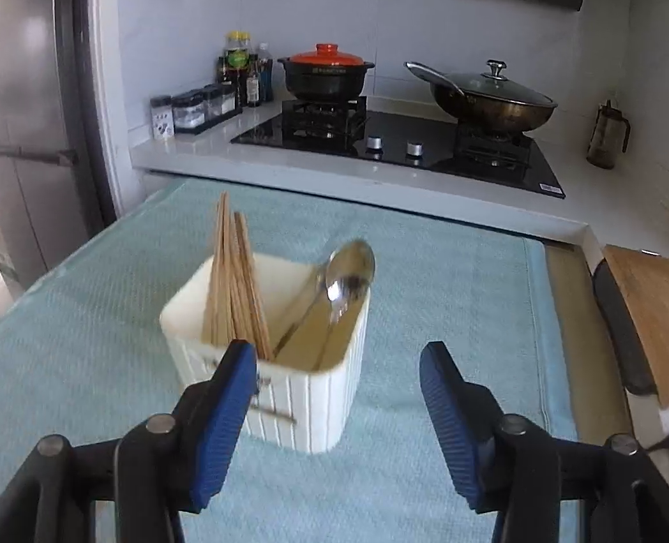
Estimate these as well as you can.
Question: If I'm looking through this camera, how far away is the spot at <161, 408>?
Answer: 366 mm.

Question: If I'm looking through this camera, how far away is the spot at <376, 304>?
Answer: 517 mm.

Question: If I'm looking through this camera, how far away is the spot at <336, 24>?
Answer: 1040 mm.

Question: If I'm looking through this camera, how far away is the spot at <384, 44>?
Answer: 1039 mm.

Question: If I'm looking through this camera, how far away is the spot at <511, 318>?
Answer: 496 mm.

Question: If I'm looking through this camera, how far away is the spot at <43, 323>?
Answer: 438 mm.

